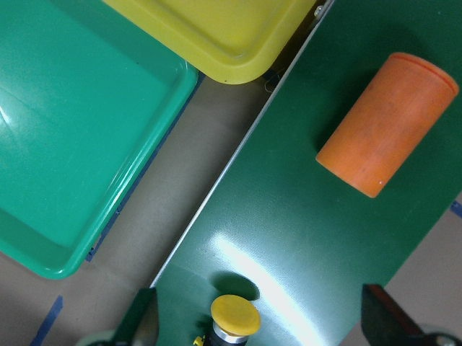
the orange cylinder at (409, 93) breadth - 1.8 in
